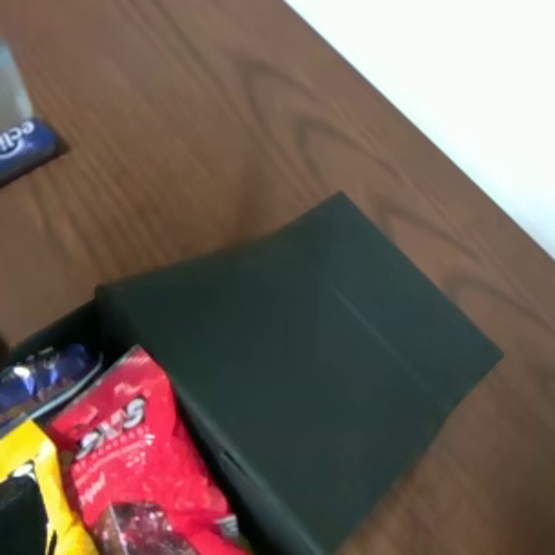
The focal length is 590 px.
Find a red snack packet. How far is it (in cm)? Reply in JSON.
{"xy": [144, 495], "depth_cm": 31.3}
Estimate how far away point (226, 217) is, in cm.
48.8
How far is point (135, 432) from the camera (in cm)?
32.0
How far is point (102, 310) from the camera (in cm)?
34.8
